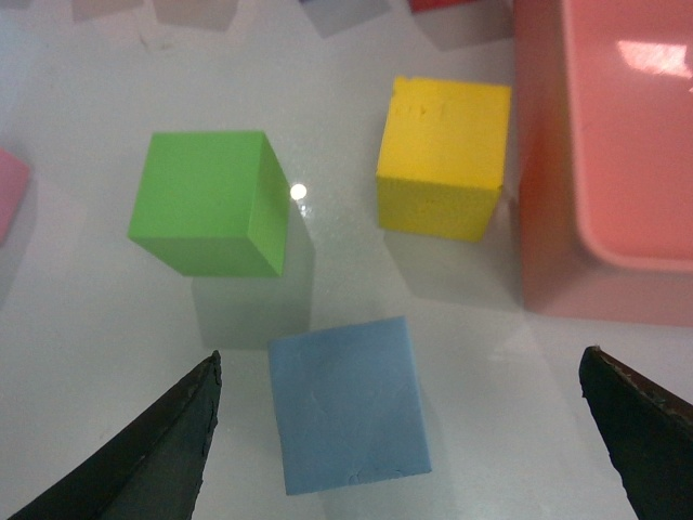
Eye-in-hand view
Does the surface at (77, 376) fall at a range of less than 60 cm from the camera?
Yes
What distance separates the surface at (230, 118) from the camera? In cm, please.
~30.6 cm
So is the surface at (256, 289) further from the camera than 50 cm, would you say?
No
is the surface at (374, 228) closer than 50 cm to the camera
Yes
How far away does the surface at (162, 114) sit from the point where this was shot? In cm, please.
~31.3 cm
How far does the surface at (379, 402) lie from the point of view of this shot? In cm, please.
~16.8 cm
